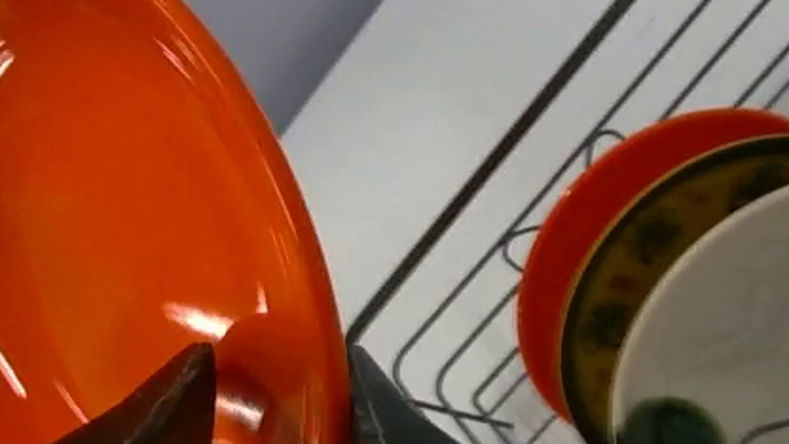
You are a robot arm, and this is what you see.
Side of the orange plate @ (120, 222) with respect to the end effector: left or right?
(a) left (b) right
(a) left
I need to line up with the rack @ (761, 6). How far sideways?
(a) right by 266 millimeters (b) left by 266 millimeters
(a) right by 266 millimeters
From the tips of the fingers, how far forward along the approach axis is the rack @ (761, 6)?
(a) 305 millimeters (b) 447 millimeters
(a) 305 millimeters
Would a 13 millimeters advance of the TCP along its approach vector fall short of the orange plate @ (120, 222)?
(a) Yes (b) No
(a) Yes
